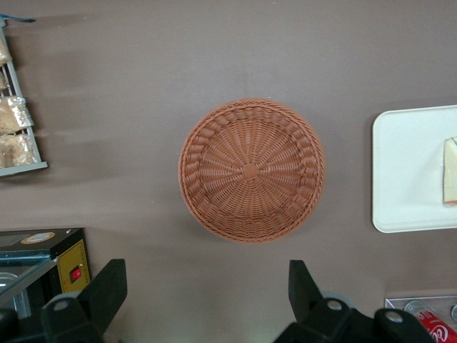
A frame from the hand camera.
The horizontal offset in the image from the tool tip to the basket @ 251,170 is 6.0 cm to the right.
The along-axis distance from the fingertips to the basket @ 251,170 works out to 43.4 cm.
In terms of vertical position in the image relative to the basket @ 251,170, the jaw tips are further down.
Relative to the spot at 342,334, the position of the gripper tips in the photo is higher.
